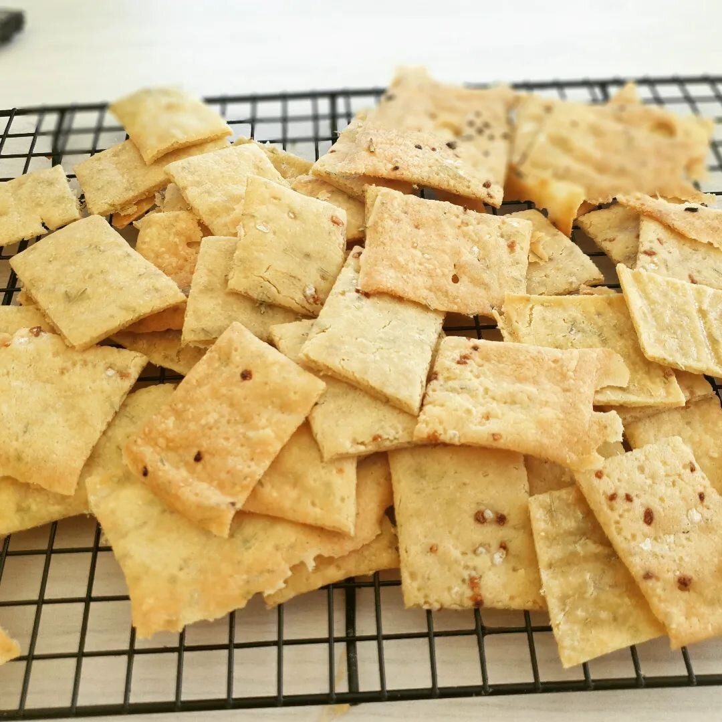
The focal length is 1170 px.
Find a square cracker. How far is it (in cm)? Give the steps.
Location: (222, 428)
Endpoints: (166, 502), (279, 353)
Apparent size = √((279 - 166)² + (502 - 353)²) = 187 px
True size ≈ 4.5 cm
Distance from the camera = focal length · true size / apparent size = 1170 · 4.5 / 187 = 28.2 cm
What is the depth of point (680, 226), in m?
0.332
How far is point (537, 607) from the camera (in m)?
0.276
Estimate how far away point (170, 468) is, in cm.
27.9
